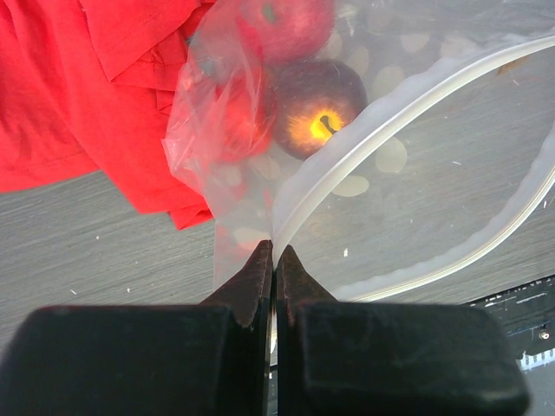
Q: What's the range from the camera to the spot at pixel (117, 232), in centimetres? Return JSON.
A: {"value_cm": 34.5}
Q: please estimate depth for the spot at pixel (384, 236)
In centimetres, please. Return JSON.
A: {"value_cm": 37.5}
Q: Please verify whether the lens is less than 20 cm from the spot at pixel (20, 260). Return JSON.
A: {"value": false}
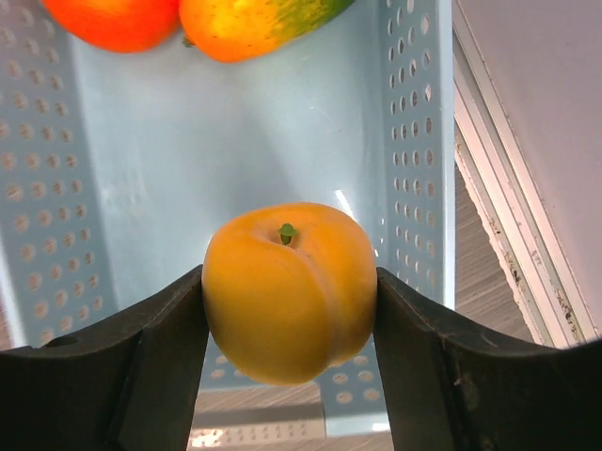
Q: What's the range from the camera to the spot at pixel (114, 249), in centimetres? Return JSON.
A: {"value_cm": 24.6}
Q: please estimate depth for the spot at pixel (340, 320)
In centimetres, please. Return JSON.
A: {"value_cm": 11.2}
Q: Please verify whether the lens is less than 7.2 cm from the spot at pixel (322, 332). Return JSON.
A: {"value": false}
